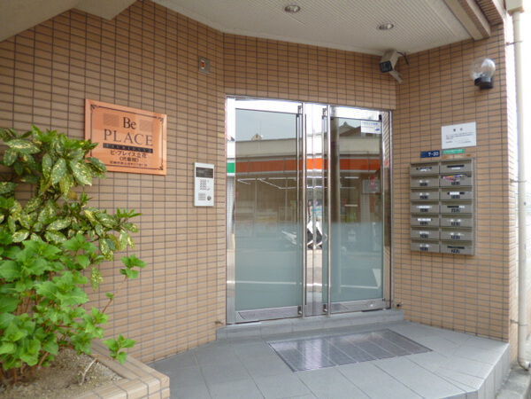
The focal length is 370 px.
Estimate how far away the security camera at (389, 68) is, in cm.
357.8
